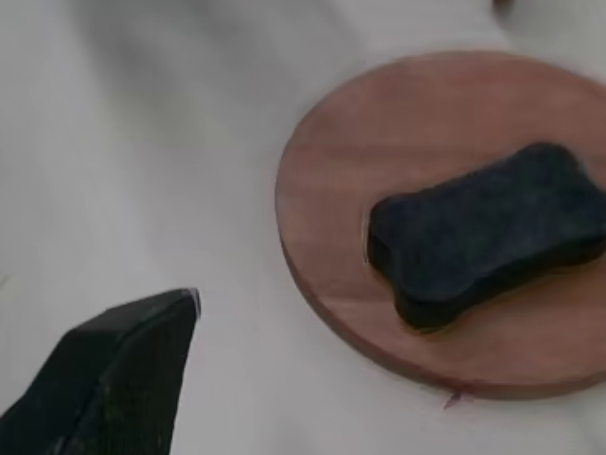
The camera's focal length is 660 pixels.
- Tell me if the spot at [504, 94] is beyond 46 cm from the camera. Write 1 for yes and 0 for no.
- 0
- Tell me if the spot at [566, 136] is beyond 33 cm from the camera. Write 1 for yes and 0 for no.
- 0
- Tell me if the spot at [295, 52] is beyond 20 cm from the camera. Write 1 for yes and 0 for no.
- 1
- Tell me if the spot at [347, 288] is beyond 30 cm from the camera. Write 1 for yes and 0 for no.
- 0
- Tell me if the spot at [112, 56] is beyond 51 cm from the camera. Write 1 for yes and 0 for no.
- 0
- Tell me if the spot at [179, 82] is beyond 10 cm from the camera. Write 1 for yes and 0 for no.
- 1
